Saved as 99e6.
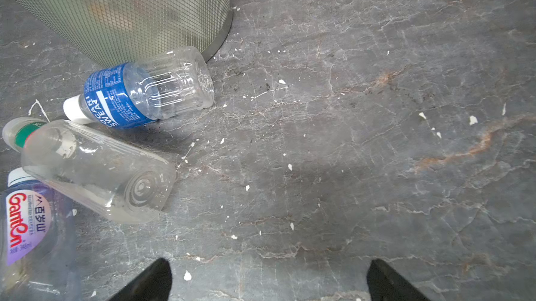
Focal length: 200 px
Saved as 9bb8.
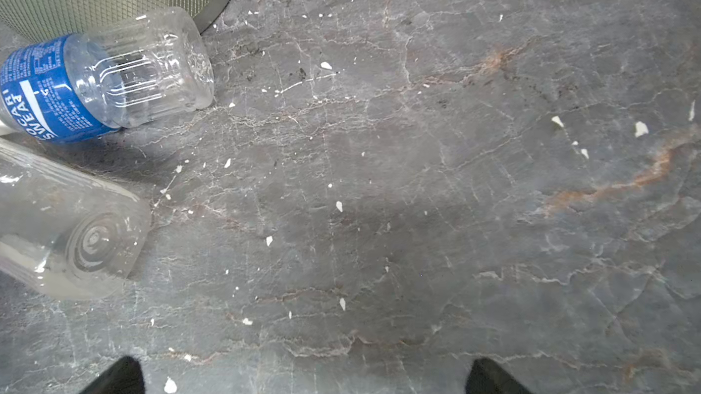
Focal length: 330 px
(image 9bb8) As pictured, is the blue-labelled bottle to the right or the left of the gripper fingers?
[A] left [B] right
A
